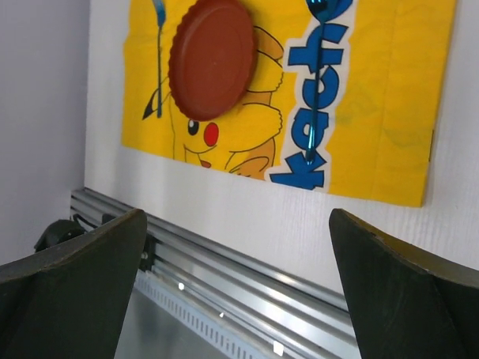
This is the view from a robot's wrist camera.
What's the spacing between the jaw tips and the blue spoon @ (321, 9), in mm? 274 mm
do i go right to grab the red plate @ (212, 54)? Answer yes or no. no
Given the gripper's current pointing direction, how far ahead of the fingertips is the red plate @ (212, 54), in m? 0.333 m
